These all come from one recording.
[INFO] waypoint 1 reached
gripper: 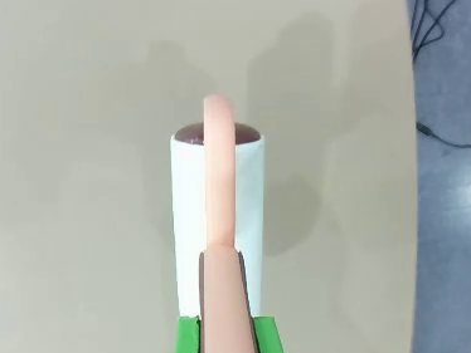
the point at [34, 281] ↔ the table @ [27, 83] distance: 16.8 centimeters
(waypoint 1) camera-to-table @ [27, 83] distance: 32.8 centimeters
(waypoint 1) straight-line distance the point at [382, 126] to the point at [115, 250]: 21.3 centimeters
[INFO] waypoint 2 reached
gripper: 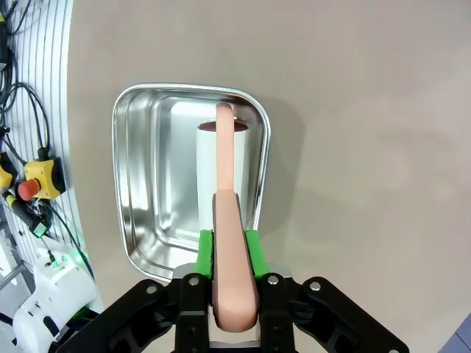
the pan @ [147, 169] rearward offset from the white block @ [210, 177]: 5.0 centimeters
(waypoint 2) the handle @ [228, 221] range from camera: 15.1 centimeters
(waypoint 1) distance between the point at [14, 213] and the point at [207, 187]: 23.8 centimeters
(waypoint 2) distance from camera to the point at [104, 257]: 33.8 centimeters
